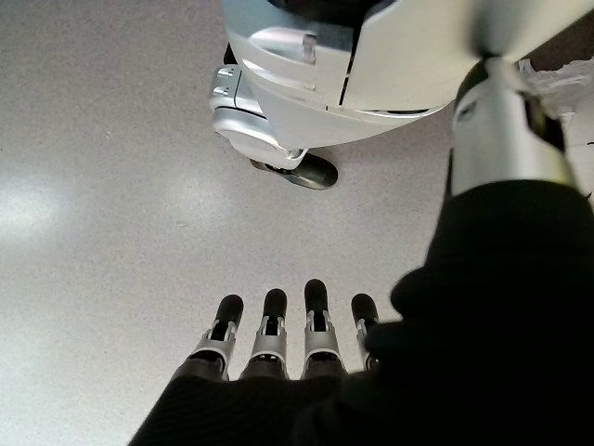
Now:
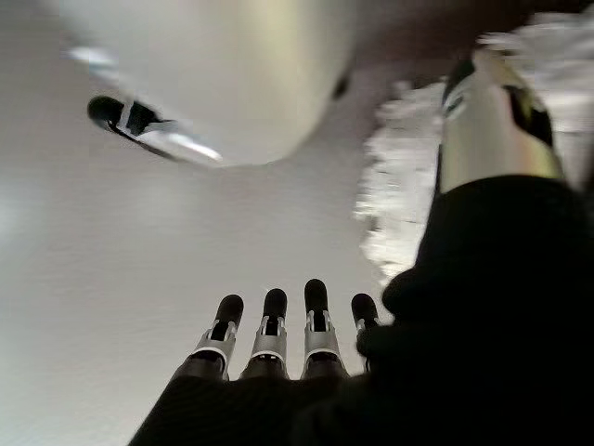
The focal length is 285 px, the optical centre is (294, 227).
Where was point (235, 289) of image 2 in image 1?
[349, 264]
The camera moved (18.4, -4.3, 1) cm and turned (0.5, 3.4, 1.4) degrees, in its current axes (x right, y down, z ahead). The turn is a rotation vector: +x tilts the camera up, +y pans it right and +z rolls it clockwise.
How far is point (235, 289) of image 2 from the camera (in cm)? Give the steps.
Match in image 1: (349, 264)
Lens distortion: small
Without the rotation = (349, 264) rotated by (-0.5, -3.4, -1.4) degrees = (333, 265)
Shift in x = 333 - 235 = 98 px
Pixels from centre = 333 - 294 = 39 px
Depth = (focal length × move right - pixels from centre × move ahead) / shift = (285 × 18.4 - 39 × 1) / 98 = (5244 - 39) / 98 = 5205 / 98 = 53.1 cm
